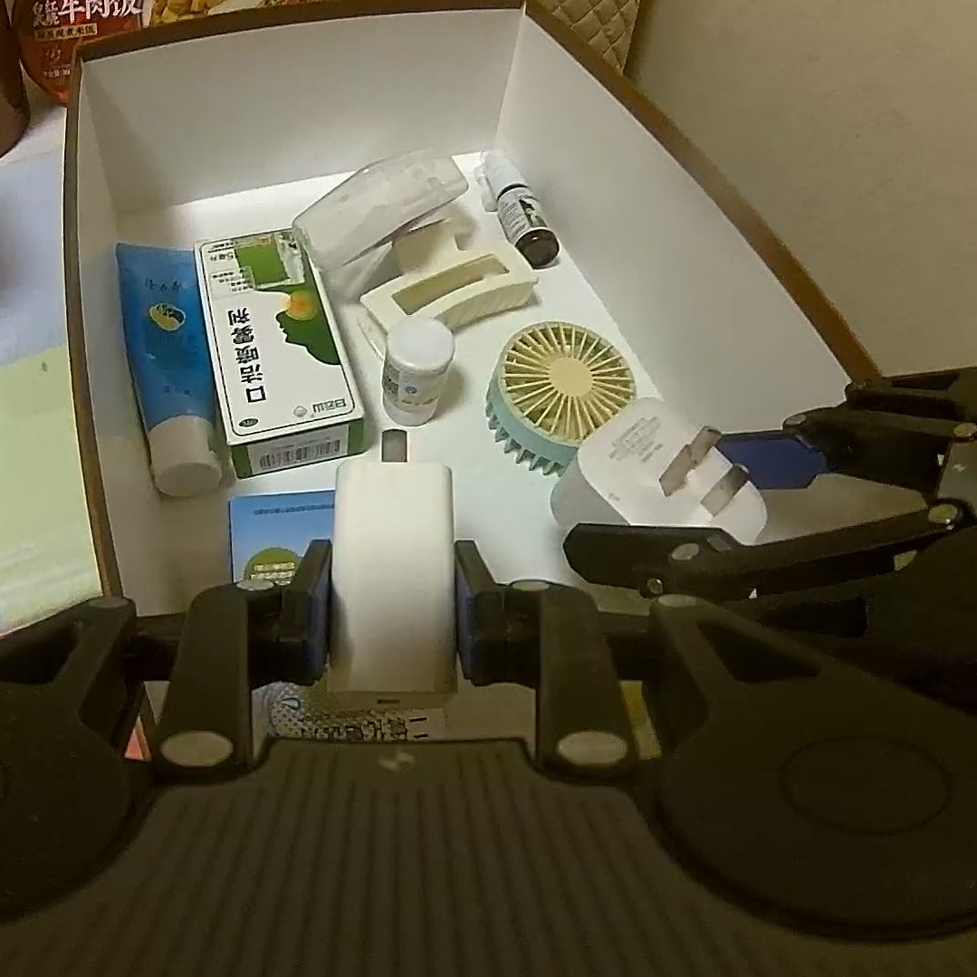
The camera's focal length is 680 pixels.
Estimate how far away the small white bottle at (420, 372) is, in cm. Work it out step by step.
Actual size: about 2.6 cm
Endpoints: (383, 367), (449, 376)
Apparent size = sqrt((449 - 383)^2 + (376 - 367)^2) = 67 px
Depth = focal length * actual size / apparent size = 680 * 2.6 / 67 = 26.4 cm
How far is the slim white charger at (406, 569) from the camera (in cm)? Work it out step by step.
Actual size: about 2.4 cm
Endpoints: (331, 569), (454, 569)
Apparent size = 454 - 331 = 123 px
Depth = focal length * actual size / apparent size = 680 * 2.4 / 123 = 13.3 cm
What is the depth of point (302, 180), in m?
0.383
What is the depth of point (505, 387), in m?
0.276
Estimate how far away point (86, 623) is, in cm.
8.5
